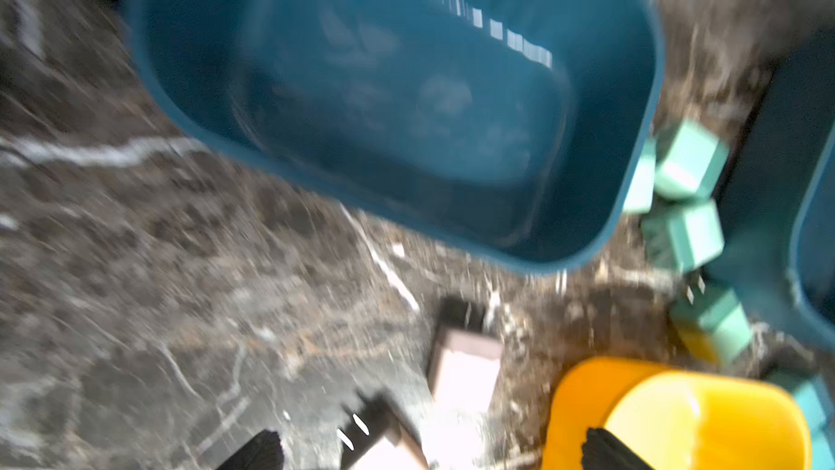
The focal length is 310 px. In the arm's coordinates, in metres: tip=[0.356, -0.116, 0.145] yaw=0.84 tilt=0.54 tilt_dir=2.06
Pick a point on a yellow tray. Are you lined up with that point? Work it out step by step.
Yellow tray: at (718, 431)
Spot straight below the gripper: (393, 352)
Error right in the image ~ 0.259 m
Error up in the image ~ -0.069 m
Image right, in the arm's axes = (cos(yaw), sin(yaw)) = (cos(0.84), sin(0.84)) = (0.667, 0.745)
Image up, in the arm's axes = (-sin(yaw), cos(yaw)) = (-0.745, 0.667)
Move = error right * image right + error up * image up = 0.259 * (0.667, 0.745) + (-0.069) * (-0.745, 0.667) = (0.224, 0.147) m
Goal = tip + move = (0.356, -0.116) + (0.224, 0.147) = (0.580, 0.031) m
Length of the move = sqrt(0.224**2 + 0.147**2) = 0.268 m
Lined up (within 0.02 m)? 0.268 >= 0.02, so no
